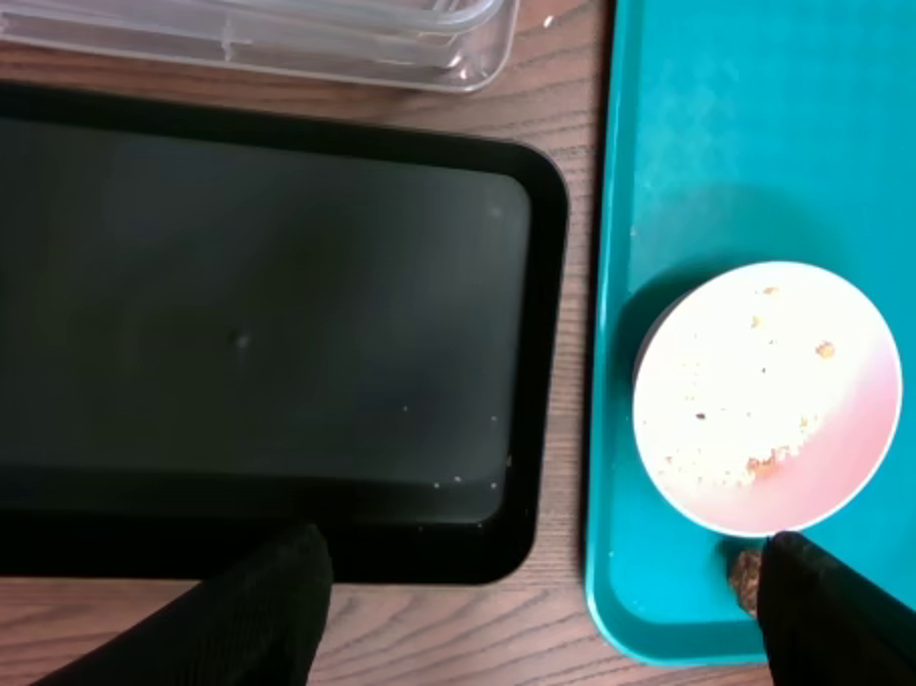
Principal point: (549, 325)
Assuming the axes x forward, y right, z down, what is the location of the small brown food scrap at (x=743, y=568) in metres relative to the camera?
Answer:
(0.322, 0.097, 0.120)
